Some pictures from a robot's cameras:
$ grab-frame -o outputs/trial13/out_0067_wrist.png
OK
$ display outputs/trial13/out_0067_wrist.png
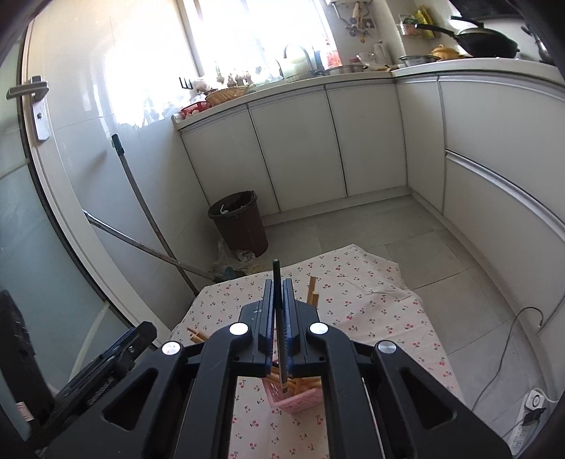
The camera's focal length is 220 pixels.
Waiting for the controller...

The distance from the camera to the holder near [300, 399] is 23.3 centimetres.
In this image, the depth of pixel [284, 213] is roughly 129.7 centimetres.
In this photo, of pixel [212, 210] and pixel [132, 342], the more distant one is pixel [212, 210].
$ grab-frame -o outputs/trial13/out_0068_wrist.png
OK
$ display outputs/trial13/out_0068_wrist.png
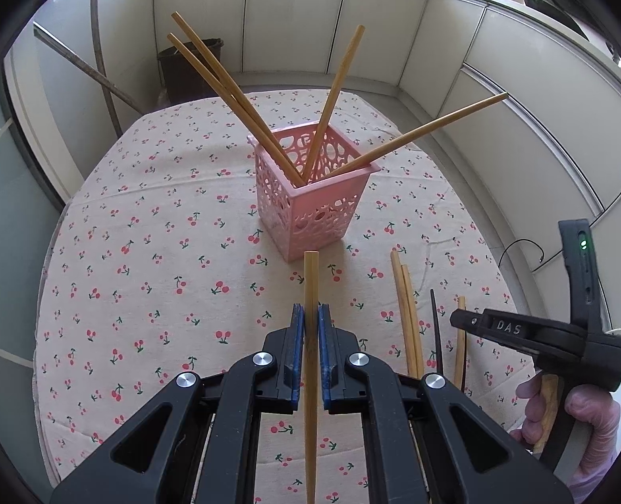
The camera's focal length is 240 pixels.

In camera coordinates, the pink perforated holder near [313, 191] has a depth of 15.5 centimetres.
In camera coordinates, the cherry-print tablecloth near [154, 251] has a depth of 22.2 centimetres.
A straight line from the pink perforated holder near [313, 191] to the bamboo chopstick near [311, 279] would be 6.0 centimetres long.
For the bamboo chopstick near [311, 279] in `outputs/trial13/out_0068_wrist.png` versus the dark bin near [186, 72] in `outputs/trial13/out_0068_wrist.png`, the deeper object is the dark bin.
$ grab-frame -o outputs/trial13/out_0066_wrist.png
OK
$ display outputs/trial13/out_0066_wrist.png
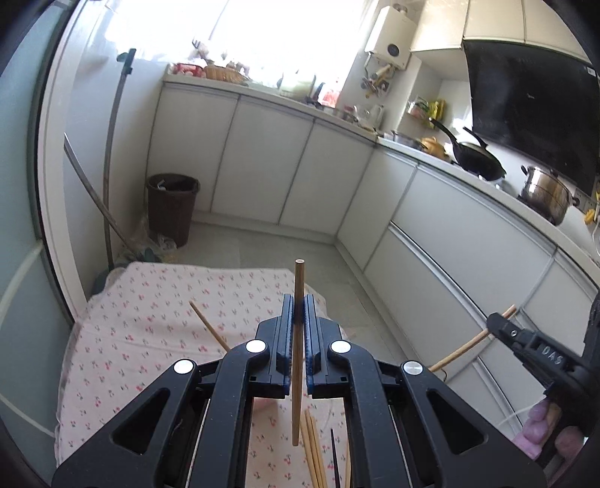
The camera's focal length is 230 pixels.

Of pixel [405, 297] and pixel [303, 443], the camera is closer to pixel [303, 443].
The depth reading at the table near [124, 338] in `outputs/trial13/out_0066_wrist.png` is 32.1 centimetres.
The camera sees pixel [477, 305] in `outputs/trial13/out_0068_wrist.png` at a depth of 24.0 centimetres.
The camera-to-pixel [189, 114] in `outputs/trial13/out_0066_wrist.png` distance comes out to 89.2 centimetres.
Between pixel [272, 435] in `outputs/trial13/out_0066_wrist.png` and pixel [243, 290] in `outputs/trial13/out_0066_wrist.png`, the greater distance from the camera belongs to pixel [243, 290] in `outputs/trial13/out_0066_wrist.png`.
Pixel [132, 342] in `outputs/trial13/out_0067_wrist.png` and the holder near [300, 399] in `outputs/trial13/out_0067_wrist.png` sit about 22.8 centimetres from each other.
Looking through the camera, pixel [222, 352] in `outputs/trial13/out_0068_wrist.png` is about 18.6 centimetres away.
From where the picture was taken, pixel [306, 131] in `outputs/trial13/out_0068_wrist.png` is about 19.8 centimetres away.
